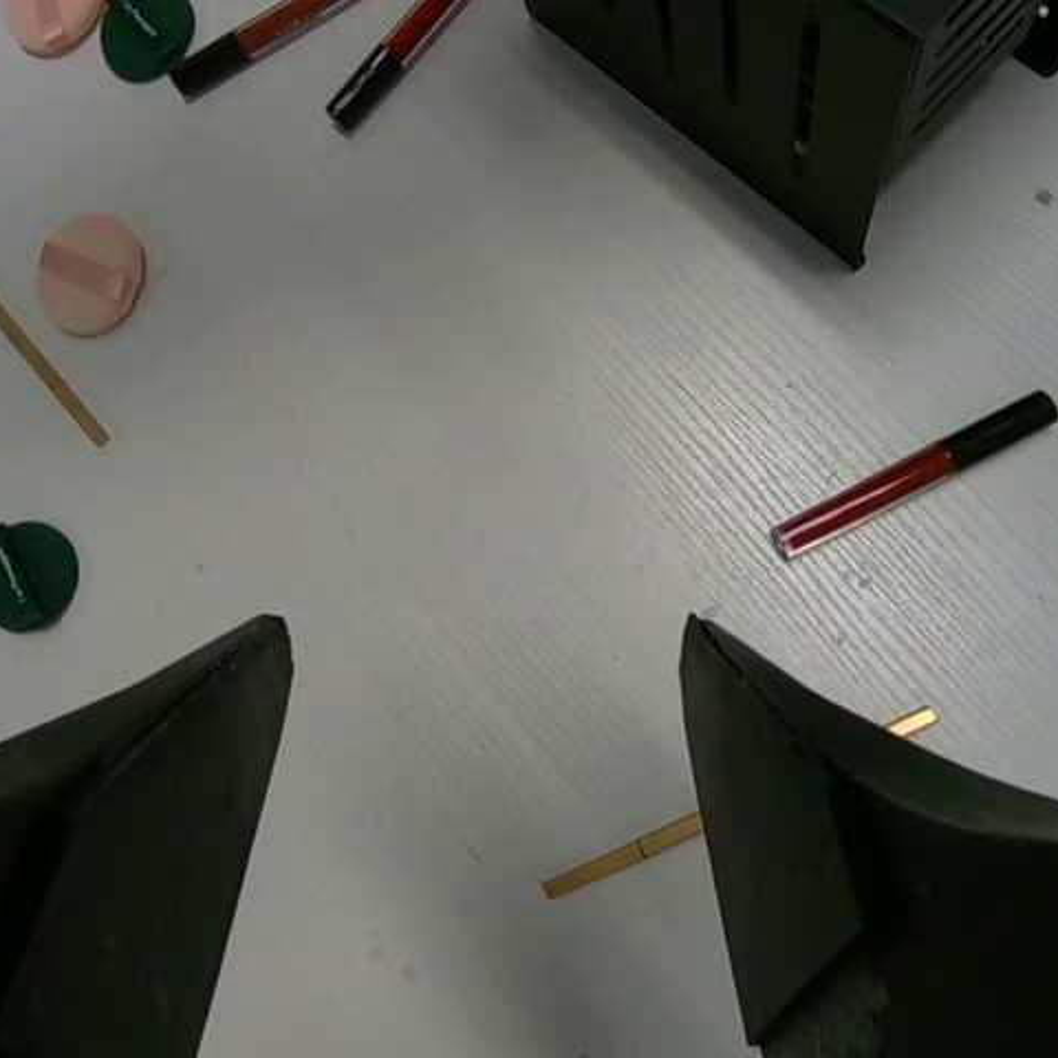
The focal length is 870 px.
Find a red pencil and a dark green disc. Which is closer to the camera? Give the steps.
Red pencil: pixel (918, 472), depth ≈ 30.6 cm
Dark green disc: pixel (29, 576), depth ≈ 39.7 cm
Compare the depths: 30.6 < 39.7
Closer: red pencil
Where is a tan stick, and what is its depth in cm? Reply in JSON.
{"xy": [673, 836], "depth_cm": 31.3}
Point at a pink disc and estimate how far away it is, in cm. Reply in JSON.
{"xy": [93, 274], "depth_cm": 40.7}
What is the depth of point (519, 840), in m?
0.330
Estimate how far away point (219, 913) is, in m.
0.116
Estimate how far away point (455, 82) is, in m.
0.384
